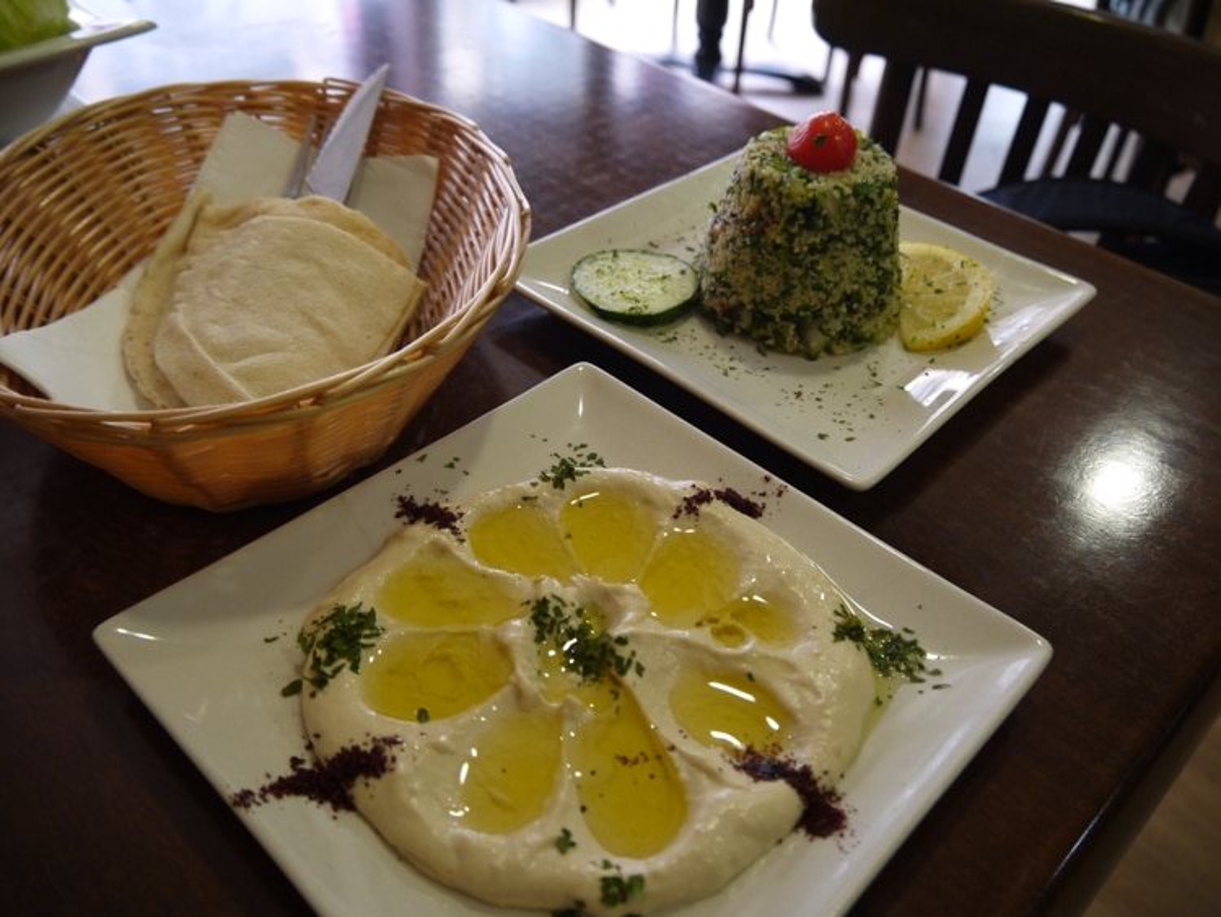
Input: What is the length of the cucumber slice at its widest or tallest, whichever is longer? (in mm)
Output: 50
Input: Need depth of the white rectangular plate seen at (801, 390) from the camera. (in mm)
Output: 463
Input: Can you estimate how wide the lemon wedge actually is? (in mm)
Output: 41
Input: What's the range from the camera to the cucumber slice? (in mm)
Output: 491
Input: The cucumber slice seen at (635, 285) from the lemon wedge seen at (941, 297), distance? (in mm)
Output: 121
